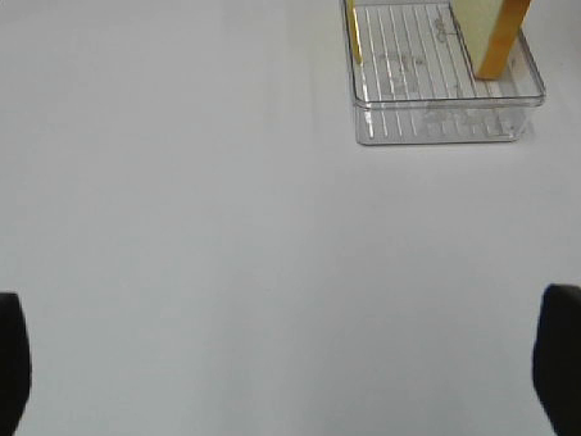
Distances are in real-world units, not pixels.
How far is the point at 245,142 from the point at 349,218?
0.103 meters

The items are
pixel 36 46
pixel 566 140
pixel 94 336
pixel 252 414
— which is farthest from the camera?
pixel 36 46

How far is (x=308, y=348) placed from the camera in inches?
14.97

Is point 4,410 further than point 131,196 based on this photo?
No

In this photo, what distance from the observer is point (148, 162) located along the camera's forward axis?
18.34 inches

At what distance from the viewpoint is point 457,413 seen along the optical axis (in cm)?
35.9

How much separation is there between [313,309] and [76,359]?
143 millimetres

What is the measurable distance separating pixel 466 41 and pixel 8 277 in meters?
0.395

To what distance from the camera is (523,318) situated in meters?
0.392

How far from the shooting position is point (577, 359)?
0.359 ft

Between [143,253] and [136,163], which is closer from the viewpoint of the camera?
[143,253]

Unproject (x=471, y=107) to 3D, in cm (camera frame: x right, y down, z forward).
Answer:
(12.8, -7.8, 44.5)

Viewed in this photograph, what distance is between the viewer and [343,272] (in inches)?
16.15

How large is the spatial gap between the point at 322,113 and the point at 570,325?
0.397 m

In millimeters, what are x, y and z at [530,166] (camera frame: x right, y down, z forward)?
(174, -38, 462)

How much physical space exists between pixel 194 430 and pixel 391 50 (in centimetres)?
34.8

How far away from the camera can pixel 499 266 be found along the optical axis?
0.413m

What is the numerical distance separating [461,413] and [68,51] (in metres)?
0.420

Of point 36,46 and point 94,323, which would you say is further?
point 36,46

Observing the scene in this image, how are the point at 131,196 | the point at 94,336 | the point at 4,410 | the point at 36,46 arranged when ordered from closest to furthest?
the point at 4,410 < the point at 94,336 < the point at 131,196 < the point at 36,46

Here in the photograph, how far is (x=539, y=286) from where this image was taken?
15.93 inches

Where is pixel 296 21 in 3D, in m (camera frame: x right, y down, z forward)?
(0.006, -0.178, 0.562)

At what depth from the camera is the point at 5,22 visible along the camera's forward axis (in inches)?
22.18
